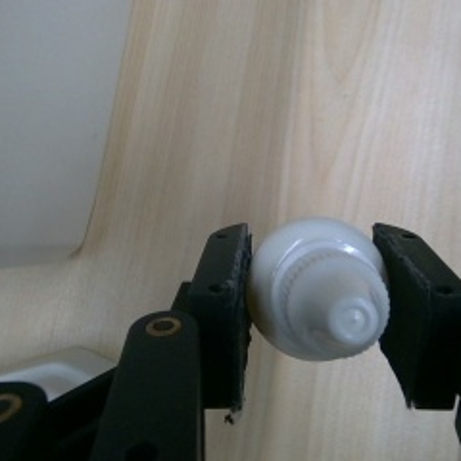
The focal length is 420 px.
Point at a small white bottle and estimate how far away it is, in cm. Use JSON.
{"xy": [319, 289], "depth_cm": 7.9}
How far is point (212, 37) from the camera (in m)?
0.167
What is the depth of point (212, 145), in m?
0.164
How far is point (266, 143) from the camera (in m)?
0.165
